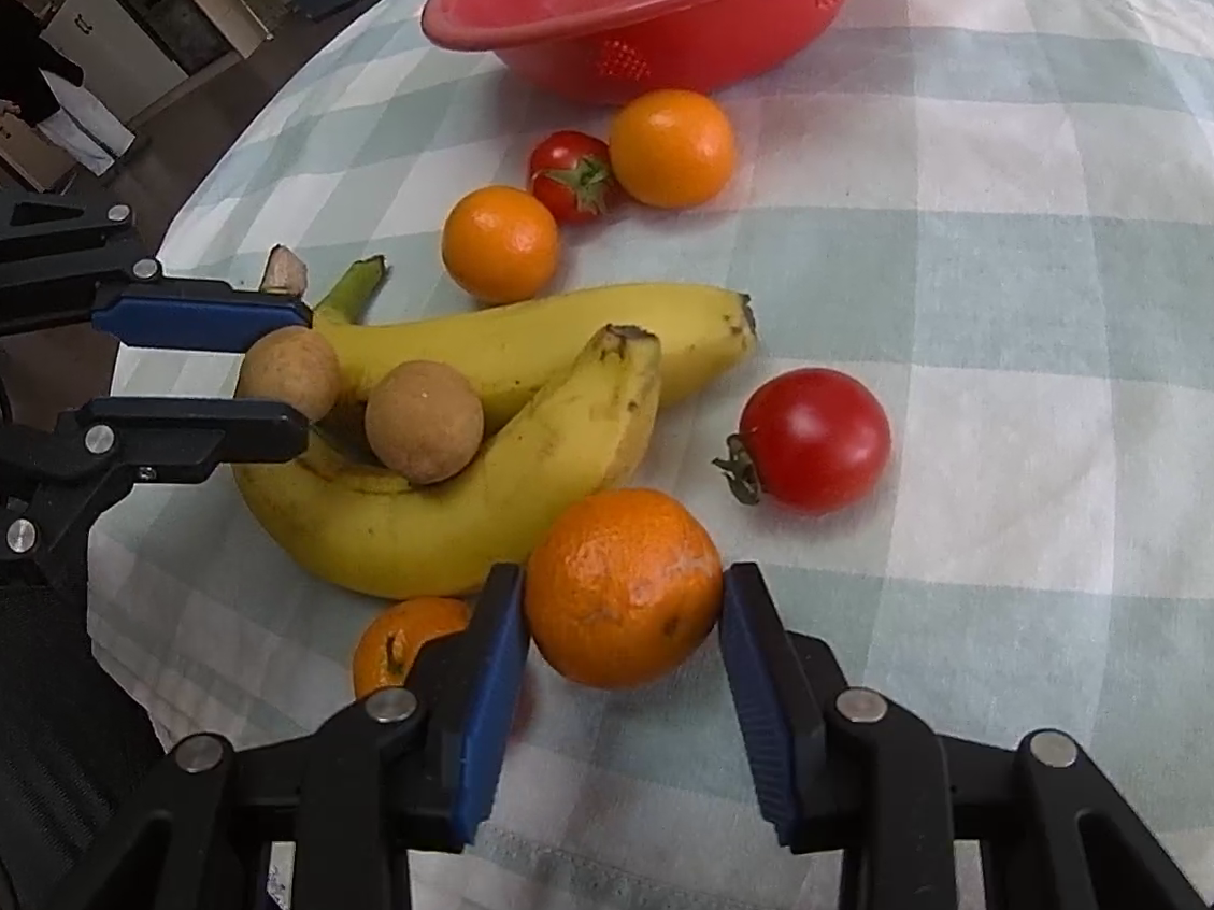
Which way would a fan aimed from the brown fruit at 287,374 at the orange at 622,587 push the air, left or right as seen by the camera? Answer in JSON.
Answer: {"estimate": "right"}
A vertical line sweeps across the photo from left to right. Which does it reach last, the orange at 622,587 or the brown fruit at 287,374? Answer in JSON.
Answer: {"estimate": "the orange"}
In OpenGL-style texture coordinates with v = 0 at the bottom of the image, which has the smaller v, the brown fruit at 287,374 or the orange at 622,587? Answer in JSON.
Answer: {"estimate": "the orange"}
